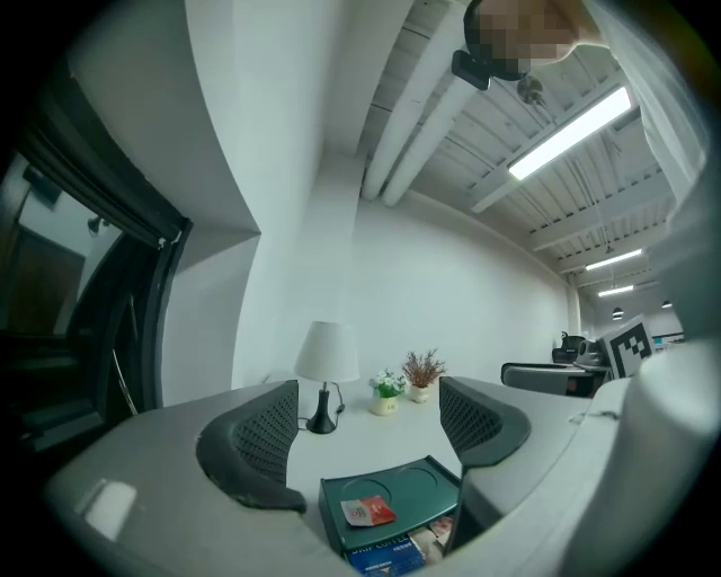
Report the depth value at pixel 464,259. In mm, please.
The depth of pixel 464,259 is 1799 millimetres.

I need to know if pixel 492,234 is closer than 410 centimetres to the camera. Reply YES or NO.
YES

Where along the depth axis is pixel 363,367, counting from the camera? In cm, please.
The z-distance from the camera to pixel 363,367 is 129.6 centimetres.

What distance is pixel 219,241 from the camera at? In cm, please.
The estimated depth of pixel 219,241 from the camera is 42.9 centimetres.

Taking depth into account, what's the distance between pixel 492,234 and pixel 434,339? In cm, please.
Measured point to point, pixel 492,234 and pixel 434,339 are 185.7 centimetres apart.

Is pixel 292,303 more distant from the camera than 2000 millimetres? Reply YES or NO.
NO

